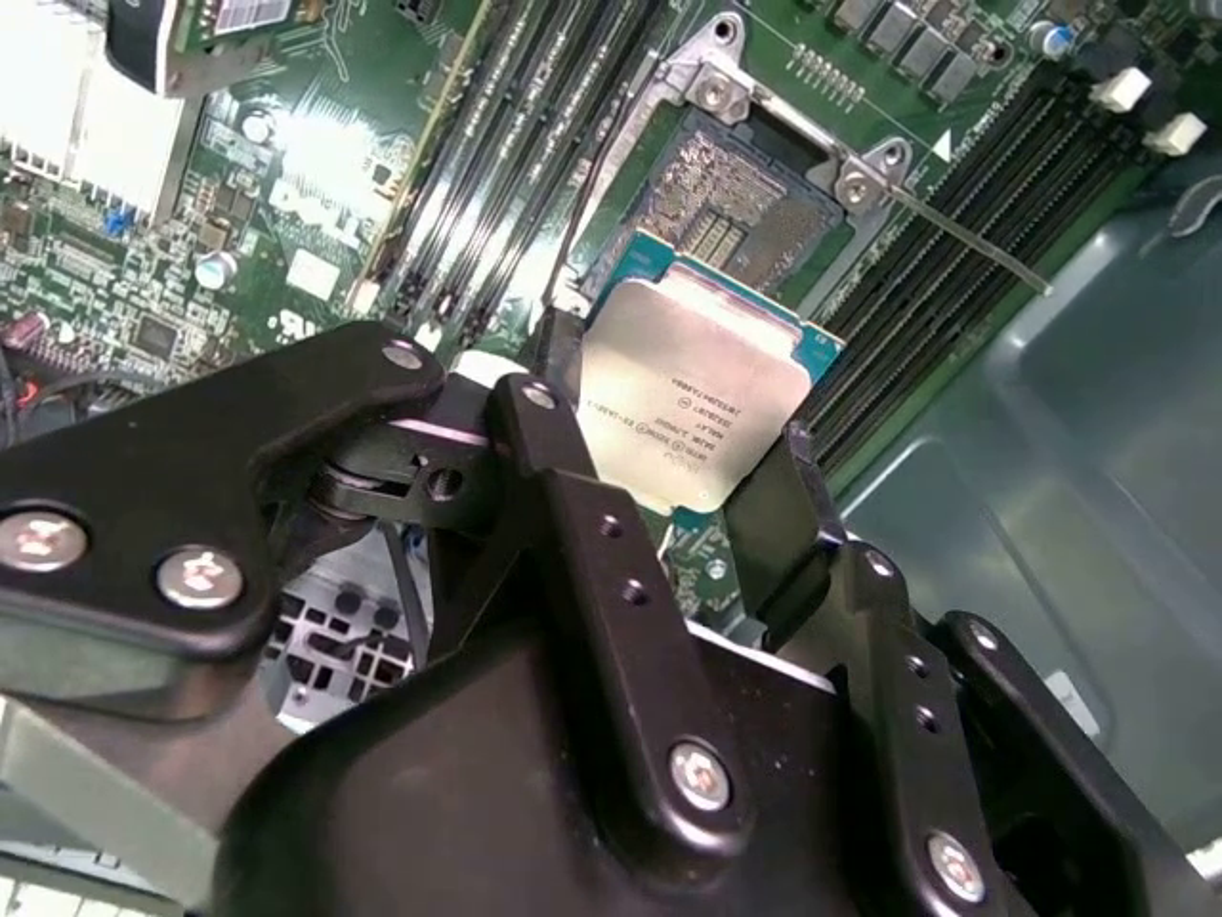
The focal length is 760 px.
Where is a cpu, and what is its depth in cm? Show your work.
Position in the image: (695, 411)
Edges: (584, 332), (774, 439)
Size in pixels = √((774 - 584)² + (439 - 332)²) = 218 px
Real size ≈ 4.3 cm
Depth = focal length × real size / size in pixels = 760 × 4.3 / 218 = 15.0 cm
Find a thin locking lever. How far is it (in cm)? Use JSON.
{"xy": [976, 249], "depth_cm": 21.3}
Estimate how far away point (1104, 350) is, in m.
0.196
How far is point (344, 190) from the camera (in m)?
0.209
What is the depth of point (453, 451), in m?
0.103
